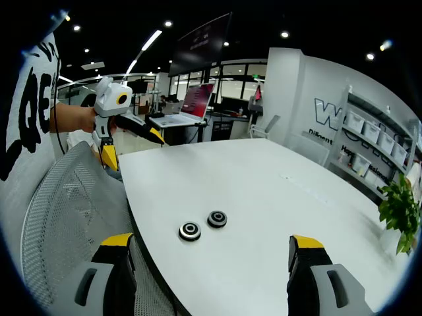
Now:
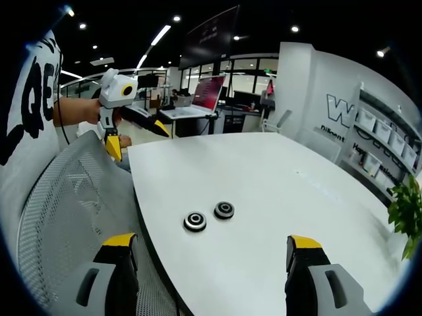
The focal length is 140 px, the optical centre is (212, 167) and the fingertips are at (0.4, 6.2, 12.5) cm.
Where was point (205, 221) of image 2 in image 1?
[199, 230]
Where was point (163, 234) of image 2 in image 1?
[158, 243]
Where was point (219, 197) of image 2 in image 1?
[212, 206]
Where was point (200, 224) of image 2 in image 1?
[195, 234]
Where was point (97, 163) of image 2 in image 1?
[90, 174]
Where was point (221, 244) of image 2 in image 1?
[216, 252]
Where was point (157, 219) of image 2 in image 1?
[152, 228]
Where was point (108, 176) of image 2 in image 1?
[101, 186]
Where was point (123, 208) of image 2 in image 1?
[117, 217]
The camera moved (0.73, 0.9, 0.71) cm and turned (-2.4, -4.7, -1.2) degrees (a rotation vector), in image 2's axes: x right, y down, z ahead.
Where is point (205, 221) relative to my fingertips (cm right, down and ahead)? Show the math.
Match in image 1: (199, 230)
Lens distortion: small
With the camera's turn undone = (199, 230) rotated by (2.4, 4.7, 1.2) degrees = (209, 223)
Shift in x = 209 - 205 = 4 px, too small to triangulate
Estimated depth ~ 26.0 cm
Right of the camera ~ -1.4 cm
Down from the camera ~ 10.6 cm
From the fingertips = (right, down, depth) - fingertips = (-1.4, 10.6, 26.0) - (0.4, 6.2, 12.5) = (-1.8, 4.4, 13.5) cm
Between the fingers? no
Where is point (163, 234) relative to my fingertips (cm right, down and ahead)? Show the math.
Match in image 1: (158, 243)
Lens distortion: too large to triangulate
Estimated depth ~ 23.4 cm
Right of the camera ~ -9.4 cm
Down from the camera ~ 12.8 cm
From the fingertips = (right, down, depth) - fingertips = (-9.4, 12.8, 23.4) - (0.4, 6.2, 12.5) = (-9.8, 6.6, 10.9) cm
Between the fingers? no
